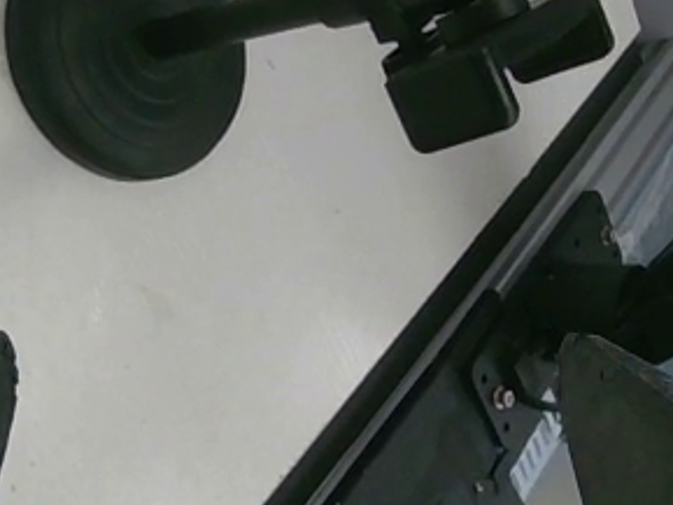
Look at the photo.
The estimated distance from the surface at (103, 84) to the surface at (536, 492) is 41 cm.
The camera sees the surface at (536, 492) at a depth of 61 cm.
When the surface at (501, 122) and the surface at (143, 101) are compared by camera distance, the farther is the surface at (143, 101).
The range from the camera to the surface at (550, 396) is 61 cm.
The surface at (422, 191) lies at roughly 53 cm from the camera.
Out of the surface at (608, 503) and the surface at (103, 84), closest to the camera is the surface at (608, 503).
